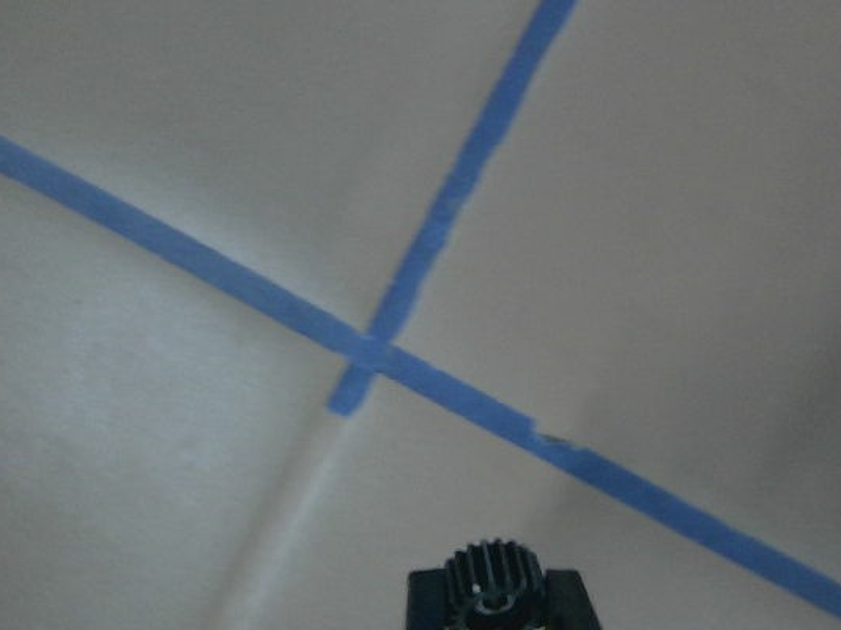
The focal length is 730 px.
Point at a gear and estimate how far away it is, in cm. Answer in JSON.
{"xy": [493, 577], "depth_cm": 14.7}
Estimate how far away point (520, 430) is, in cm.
22.9
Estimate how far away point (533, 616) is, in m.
0.149
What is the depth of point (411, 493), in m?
0.230
